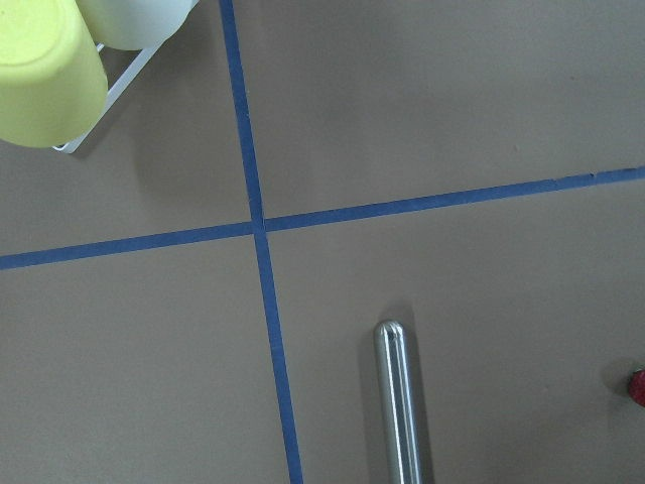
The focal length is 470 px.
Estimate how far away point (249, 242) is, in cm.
35.2
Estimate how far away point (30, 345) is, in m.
0.343
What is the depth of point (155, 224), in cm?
34.7
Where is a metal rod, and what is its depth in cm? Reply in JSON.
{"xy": [393, 365], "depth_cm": 35.0}
